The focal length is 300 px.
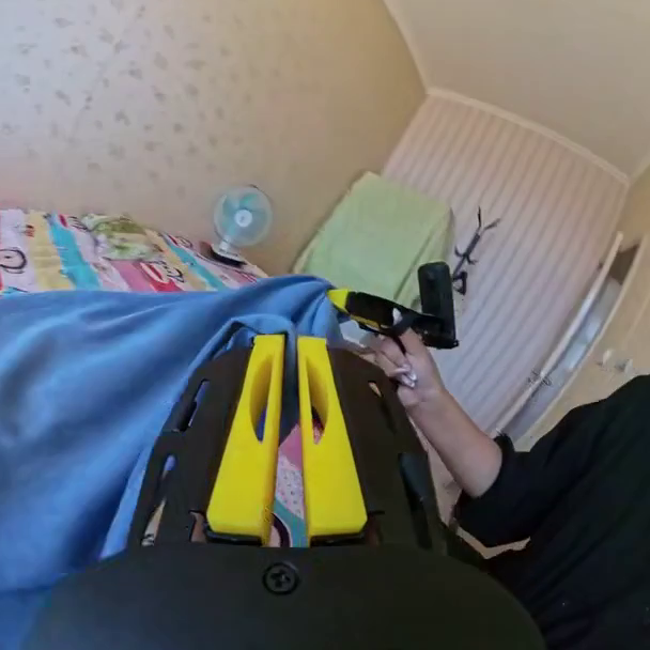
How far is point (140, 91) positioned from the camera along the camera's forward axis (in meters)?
1.12

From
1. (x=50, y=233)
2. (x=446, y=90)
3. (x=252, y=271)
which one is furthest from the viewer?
(x=446, y=90)

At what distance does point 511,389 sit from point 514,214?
163.7 cm

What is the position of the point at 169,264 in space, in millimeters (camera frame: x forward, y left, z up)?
(1339, 756, 307)

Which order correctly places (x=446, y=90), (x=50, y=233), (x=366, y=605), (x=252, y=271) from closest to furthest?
(x=366, y=605), (x=50, y=233), (x=252, y=271), (x=446, y=90)

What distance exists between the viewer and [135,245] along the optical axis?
1240mm

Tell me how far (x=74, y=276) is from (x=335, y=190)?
243.7cm

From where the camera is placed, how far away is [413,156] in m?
2.94

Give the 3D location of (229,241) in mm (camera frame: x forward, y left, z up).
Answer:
(1843, 608, 548)

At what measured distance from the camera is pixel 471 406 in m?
2.56

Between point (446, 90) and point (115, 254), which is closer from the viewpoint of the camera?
point (115, 254)

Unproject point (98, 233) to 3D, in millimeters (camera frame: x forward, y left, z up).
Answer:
(1164, 1079, 464)

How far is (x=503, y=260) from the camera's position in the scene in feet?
8.33

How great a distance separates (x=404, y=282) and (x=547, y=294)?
1366mm

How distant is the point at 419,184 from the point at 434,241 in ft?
2.60

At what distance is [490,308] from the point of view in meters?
2.58

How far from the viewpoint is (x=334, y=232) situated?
9.338 ft

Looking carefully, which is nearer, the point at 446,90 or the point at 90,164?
the point at 90,164

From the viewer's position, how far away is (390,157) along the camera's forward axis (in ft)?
10.05

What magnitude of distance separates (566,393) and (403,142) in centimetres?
290.4

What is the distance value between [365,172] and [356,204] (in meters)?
0.43

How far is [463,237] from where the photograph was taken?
269.1 cm

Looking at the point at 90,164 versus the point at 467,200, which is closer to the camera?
the point at 90,164
